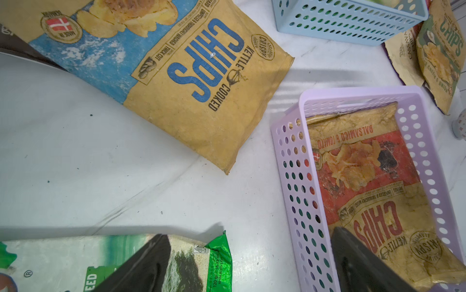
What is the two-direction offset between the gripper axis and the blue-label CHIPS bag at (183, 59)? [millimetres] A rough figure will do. 68 millimetres to the left / 87 millimetres up.
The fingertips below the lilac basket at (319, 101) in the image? Yes.
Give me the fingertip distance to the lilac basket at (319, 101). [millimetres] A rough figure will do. 167 millimetres.
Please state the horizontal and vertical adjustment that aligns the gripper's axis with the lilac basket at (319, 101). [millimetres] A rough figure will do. 92 millimetres to the right / 45 millimetres up.
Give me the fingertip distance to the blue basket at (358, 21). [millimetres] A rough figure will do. 363 millimetres.
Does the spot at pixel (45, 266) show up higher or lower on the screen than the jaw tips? Lower.
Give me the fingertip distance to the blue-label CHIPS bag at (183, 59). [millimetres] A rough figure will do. 191 millimetres.
